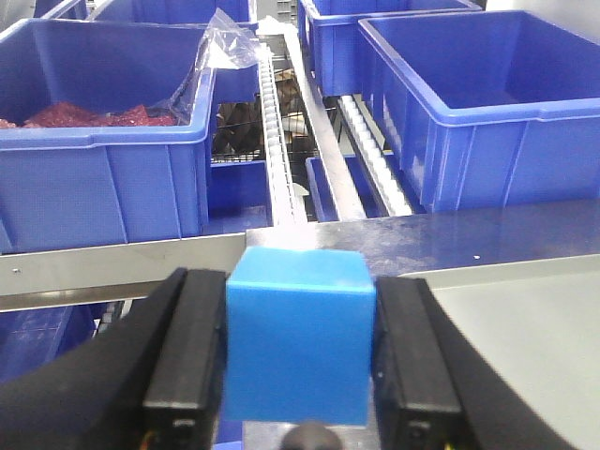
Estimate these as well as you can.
[request] Would you say the grey tray near (525, 338) or the blue block near (300, 342) is farther from the camera?
[reply] the grey tray
[request] How far off is the shelf near (113, 267) from whoever took this picture, in millimeters? No need to be exact. Spell it out.
[reply] five hundred seventy-three millimetres
[request] Can you see whether the spot at (442, 349) or the spot at (24, 144) is farther from the camera?
[reply] the spot at (24, 144)
[request] From the shelf near (113, 267), how far is the grey tray near (525, 338), in millimeters? No need to be exact. Spell it out.
[reply] four hundred fifty-five millimetres
[request] What depth would a depth sensor at the camera report for the spot at (528, 89), in millimeters? No need to be exact. Spell it out.
[reply] eight hundred eighty millimetres
[request] Which object has the greater depth, the spot at (191, 217) or the spot at (278, 278)?
[reply] the spot at (191, 217)
